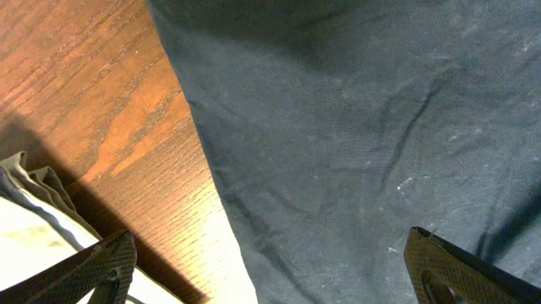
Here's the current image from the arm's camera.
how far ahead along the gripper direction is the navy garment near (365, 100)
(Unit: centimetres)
9.6 cm
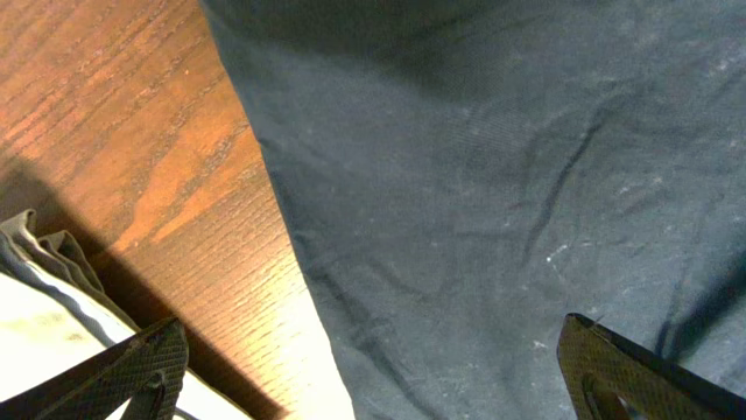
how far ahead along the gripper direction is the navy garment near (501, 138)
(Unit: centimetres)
9.6 cm
